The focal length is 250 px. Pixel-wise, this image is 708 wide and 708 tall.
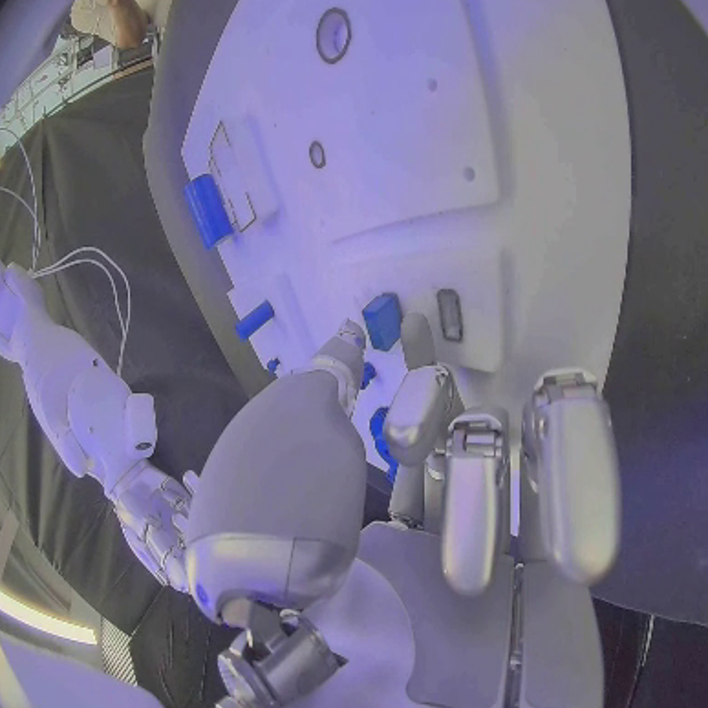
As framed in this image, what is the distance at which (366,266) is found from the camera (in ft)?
0.46

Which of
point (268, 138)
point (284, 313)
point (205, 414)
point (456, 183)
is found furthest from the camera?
point (205, 414)

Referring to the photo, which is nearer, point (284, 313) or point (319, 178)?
point (319, 178)

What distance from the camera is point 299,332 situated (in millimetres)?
235

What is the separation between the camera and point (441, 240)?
0.11 m

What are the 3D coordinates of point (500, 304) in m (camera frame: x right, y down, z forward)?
(0.064, -0.019, 0.096)

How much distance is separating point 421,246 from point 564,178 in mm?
69

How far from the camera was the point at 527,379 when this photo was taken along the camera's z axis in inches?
4.21

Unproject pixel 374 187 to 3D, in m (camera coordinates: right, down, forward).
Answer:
(0.008, -0.065, 0.111)

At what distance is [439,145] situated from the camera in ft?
0.27

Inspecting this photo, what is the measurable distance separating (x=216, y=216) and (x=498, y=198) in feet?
0.83

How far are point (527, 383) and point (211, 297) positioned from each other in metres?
0.54

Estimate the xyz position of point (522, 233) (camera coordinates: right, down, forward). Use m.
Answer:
(0.066, -0.041, 0.081)

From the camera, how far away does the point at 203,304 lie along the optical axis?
542 mm

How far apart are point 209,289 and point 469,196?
50.7 cm

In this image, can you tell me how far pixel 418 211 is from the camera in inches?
4.02

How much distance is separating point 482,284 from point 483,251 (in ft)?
0.04

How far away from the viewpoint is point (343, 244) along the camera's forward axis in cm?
15.1

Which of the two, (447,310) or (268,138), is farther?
(268,138)

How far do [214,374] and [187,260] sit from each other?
0.78m

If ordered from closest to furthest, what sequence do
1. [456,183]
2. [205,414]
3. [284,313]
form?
[456,183] → [284,313] → [205,414]

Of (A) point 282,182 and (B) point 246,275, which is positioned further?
(B) point 246,275

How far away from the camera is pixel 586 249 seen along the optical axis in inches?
2.57
